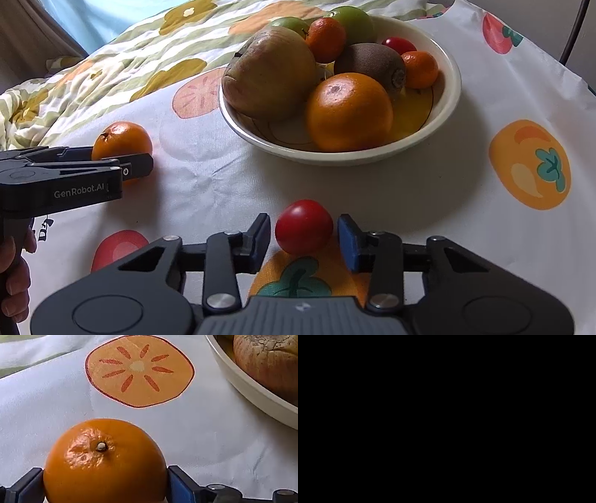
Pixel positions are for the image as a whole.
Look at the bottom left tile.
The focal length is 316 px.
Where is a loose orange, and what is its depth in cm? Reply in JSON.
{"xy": [98, 455], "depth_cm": 13.0}
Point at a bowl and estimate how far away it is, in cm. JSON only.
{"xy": [280, 404], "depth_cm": 17.1}
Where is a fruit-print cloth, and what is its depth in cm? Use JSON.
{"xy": [9, 429], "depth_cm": 20.7}
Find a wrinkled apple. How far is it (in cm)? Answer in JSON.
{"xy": [280, 350], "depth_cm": 16.6}
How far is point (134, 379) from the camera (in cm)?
23.6
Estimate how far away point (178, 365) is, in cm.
24.5
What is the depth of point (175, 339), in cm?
26.9
